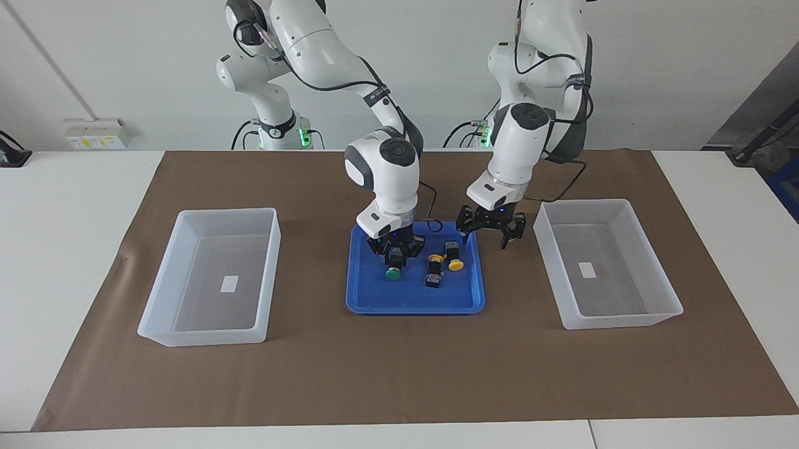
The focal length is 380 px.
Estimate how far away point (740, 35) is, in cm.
164.5
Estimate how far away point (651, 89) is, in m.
1.849
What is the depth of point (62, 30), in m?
1.488
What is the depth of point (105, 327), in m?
0.881
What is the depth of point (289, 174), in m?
1.178
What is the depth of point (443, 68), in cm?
171.4
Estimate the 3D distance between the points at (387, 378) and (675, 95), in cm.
199.6
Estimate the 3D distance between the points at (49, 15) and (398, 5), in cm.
132.4
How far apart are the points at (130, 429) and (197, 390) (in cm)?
13.4
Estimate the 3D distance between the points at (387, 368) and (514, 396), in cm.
27.6
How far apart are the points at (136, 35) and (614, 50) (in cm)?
200.1
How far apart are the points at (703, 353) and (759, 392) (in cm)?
12.2
